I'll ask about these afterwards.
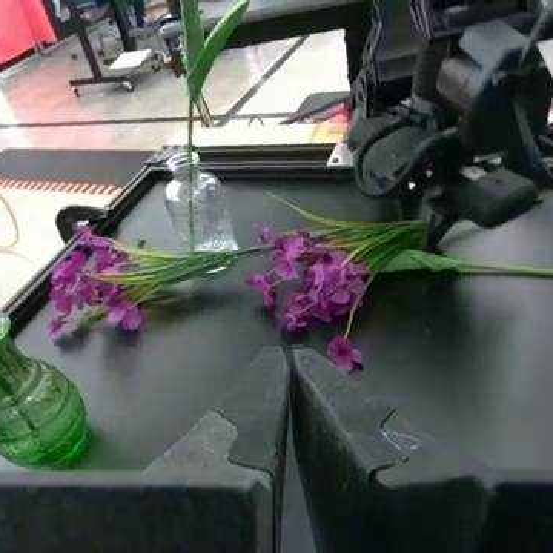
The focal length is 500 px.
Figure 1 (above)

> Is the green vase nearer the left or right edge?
Left.
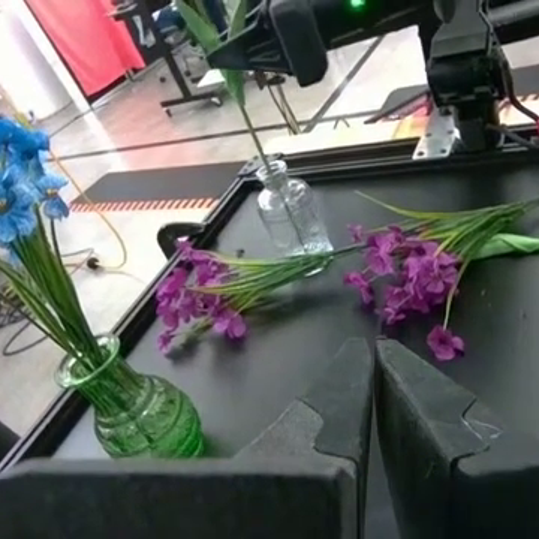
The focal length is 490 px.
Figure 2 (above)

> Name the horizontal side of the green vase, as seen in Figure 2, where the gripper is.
Right.
